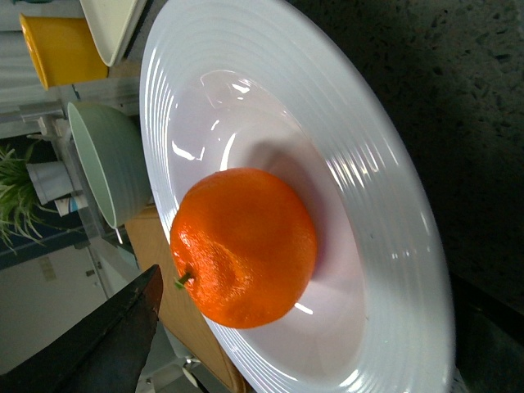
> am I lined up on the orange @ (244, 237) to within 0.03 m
yes
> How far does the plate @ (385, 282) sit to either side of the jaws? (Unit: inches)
right by 1.1 in
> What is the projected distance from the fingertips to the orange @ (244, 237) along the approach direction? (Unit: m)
approximately 0.026 m
